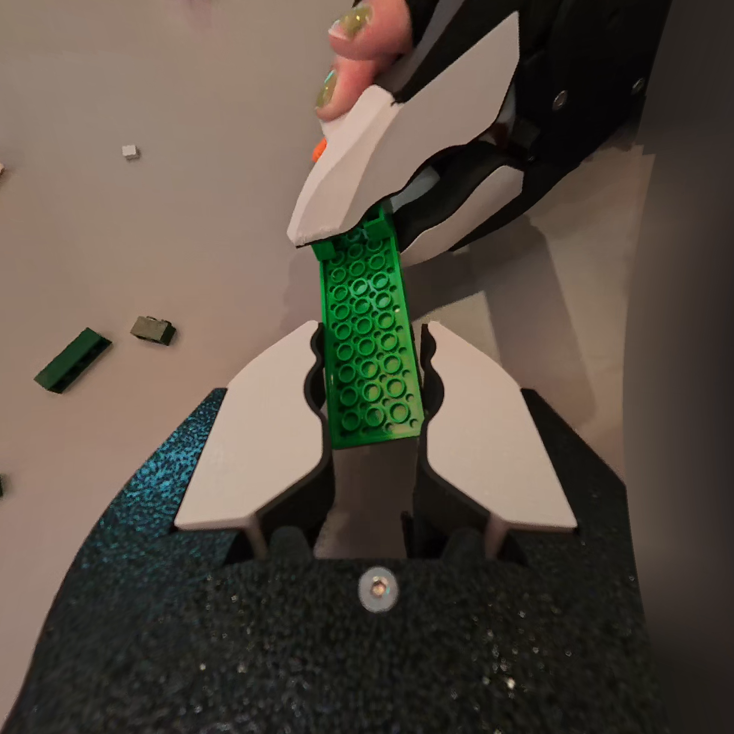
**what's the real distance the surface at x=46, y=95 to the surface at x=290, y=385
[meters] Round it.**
0.30 metres.

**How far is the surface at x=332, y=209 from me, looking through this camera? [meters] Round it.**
0.11 metres.

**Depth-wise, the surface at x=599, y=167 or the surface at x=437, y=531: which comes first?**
The surface at x=437, y=531.

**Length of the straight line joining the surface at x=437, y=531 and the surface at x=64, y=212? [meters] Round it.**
0.27 metres.

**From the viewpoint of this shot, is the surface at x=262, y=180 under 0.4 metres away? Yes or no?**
Yes.

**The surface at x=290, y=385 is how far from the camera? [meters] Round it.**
0.09 metres.

